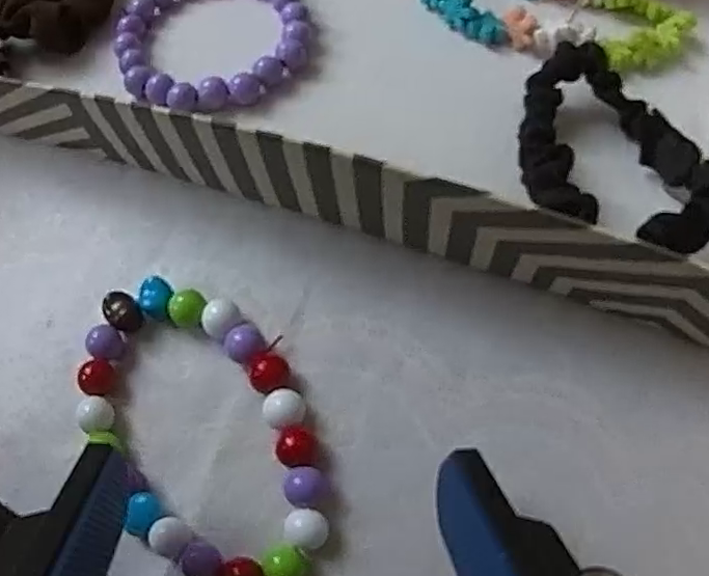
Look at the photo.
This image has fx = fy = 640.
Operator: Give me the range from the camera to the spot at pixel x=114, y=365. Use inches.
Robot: around 6.0 in
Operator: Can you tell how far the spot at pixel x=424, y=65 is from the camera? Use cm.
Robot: around 18.5 cm
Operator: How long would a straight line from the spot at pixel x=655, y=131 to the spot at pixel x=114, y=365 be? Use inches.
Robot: around 6.2 in
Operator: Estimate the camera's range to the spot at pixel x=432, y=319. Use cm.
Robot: around 15.4 cm
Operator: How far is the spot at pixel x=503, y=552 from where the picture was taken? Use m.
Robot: around 0.087 m
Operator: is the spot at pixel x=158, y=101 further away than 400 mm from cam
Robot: no
